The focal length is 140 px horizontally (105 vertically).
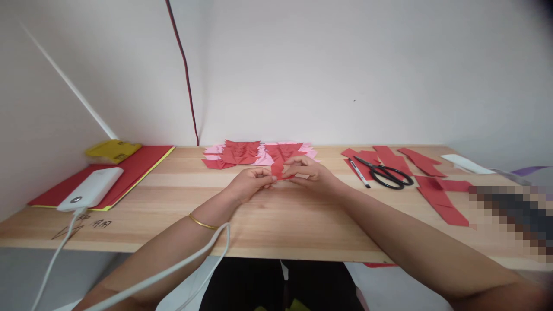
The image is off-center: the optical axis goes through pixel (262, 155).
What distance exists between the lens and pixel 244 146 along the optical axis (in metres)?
0.47

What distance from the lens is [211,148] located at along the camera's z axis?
48.9 centimetres

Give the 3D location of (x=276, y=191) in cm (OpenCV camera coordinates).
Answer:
(3.5, 12.1, 34.4)

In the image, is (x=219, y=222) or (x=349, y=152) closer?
(x=219, y=222)

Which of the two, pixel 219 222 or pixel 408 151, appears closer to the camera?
pixel 219 222

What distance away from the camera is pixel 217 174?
40.1cm

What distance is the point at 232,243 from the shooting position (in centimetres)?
25.3

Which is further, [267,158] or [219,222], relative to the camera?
[267,158]

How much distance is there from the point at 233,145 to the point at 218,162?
9.5 centimetres

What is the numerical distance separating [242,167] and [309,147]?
246 mm

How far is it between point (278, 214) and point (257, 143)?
0.30 meters

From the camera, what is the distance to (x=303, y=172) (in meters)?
0.28

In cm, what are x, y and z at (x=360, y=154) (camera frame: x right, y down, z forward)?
(31.5, -0.4, 44.0)

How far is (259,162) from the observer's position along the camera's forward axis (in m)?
0.42

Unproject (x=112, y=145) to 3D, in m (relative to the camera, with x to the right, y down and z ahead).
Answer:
(-0.526, -0.049, 0.479)

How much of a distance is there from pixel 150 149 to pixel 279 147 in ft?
1.57

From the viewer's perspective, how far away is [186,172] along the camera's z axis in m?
0.41

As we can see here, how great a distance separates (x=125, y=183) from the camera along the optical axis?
0.38m

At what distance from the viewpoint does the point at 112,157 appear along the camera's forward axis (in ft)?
1.52

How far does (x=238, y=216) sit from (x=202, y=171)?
20.4 cm

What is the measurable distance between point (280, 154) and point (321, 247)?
0.30 metres
